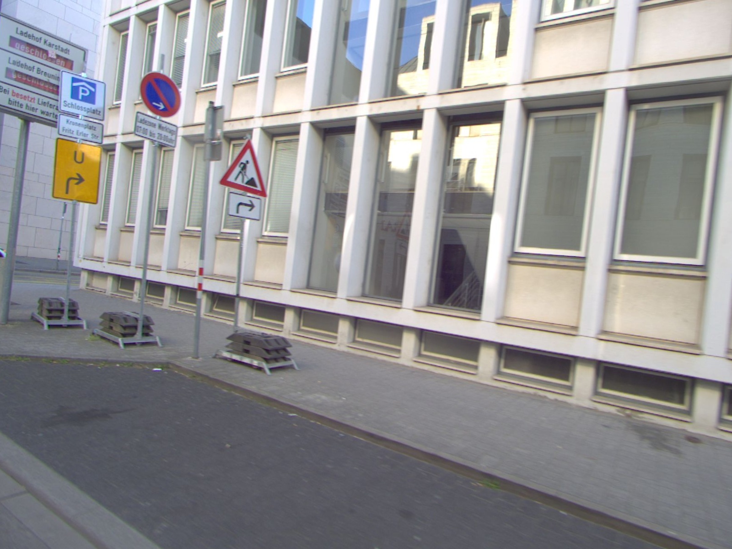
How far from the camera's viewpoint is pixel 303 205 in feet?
27.8

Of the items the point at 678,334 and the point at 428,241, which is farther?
the point at 428,241

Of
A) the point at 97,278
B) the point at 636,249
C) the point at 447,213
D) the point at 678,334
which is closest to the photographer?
the point at 678,334

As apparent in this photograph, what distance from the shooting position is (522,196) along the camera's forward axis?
20.8 feet

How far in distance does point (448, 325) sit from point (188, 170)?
7.48 m

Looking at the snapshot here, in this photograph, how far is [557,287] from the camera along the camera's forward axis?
19.4 ft

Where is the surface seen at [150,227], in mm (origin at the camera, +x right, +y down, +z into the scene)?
(-5306, -1126, 11605)

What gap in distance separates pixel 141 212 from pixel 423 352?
819 centimetres

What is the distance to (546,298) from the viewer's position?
236 inches

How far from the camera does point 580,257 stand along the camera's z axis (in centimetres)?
586

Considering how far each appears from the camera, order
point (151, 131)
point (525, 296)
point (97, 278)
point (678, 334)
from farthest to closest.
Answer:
point (97, 278) → point (151, 131) → point (525, 296) → point (678, 334)

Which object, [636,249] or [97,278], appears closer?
[636,249]

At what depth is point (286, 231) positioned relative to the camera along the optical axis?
29.7 feet

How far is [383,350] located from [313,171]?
3.50 m

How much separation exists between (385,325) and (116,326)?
398cm

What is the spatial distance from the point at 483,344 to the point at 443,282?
8.67 meters

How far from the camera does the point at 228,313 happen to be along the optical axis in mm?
9776

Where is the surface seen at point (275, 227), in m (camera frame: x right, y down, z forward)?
(-1.80, -0.90, 9.20)

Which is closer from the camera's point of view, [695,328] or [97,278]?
[695,328]

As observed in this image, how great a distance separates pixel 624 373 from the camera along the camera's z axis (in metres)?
5.42

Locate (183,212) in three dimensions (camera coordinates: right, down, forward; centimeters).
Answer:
(-422, -139, 1085)

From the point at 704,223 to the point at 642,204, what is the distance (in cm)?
71

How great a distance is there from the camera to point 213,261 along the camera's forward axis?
10.1 metres
